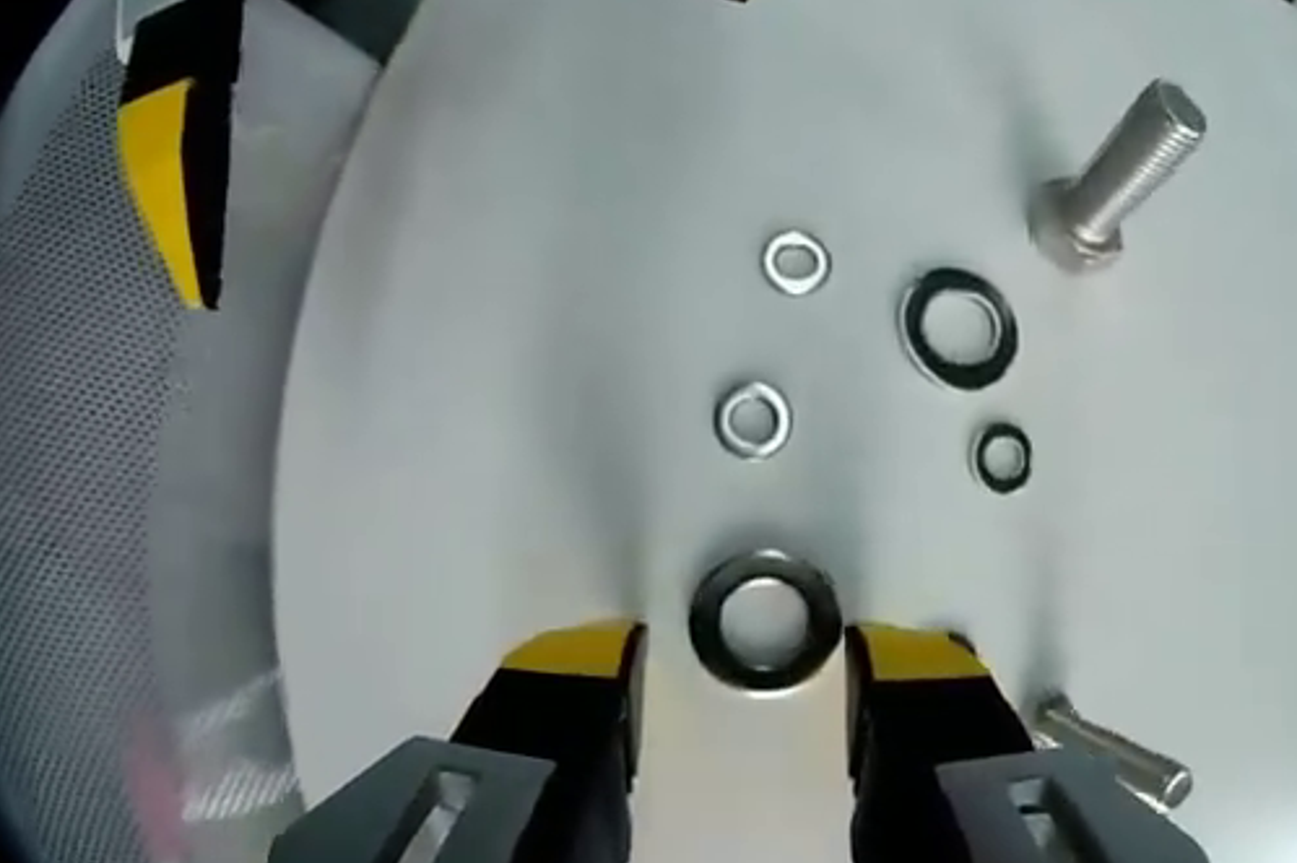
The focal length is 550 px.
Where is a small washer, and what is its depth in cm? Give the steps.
Location: (788, 240)
Endpoints: (771, 239), (817, 285)
Span in pixels = √((817 - 771)² + (285 - 239)²) = 65 px
Actual span ≈ 1.8 cm
Depth = focal length · actual span / span in pixels = 550 · 1.8 / 65 = 15.2 cm
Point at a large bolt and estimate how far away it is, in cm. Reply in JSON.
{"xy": [1077, 214], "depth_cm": 12.8}
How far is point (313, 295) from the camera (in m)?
0.15
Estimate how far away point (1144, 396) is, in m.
0.13
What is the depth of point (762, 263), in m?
0.14
